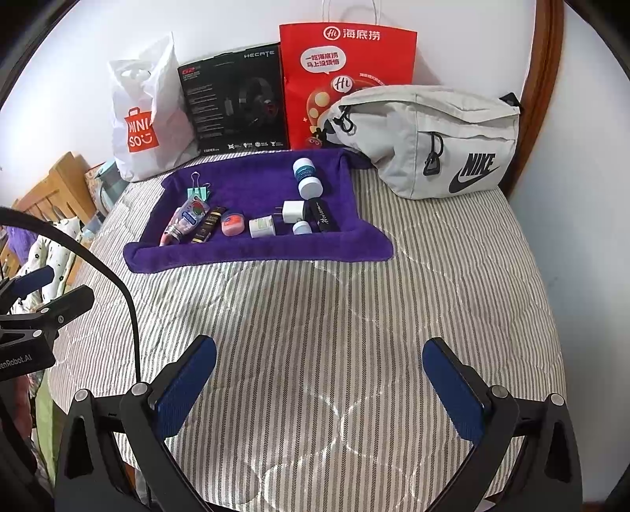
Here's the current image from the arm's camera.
Which lies at a shorter distance from the camera: the surface at (x=286, y=184) or the surface at (x=138, y=257)? Format: JSON
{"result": "surface at (x=138, y=257)"}
I want to know how far the surface at (x=471, y=152) is from the surface at (x=315, y=332). Measure in inches. Format: JSON
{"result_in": 14.1}
how far apart the surface at (x=192, y=245) and the surface at (x=286, y=184)
Measure in inches. Format: JSON
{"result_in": 7.5}
Camera-to-surface at (x=471, y=152) range in inches? Format: JSON
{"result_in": 11.8}
How far from the camera would you say the surface at (x=315, y=332) is in inches? Format: JSON
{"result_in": 10.3}
Camera distance of the surface at (x=259, y=306) in inches? Format: JSON
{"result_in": 11.1}
What's the depth of the surface at (x=192, y=245) in this frame in inches? Format: JSON
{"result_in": 11.4}
Less than 9 in between the lens and the surface at (x=213, y=250)? Format: JSON
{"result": false}
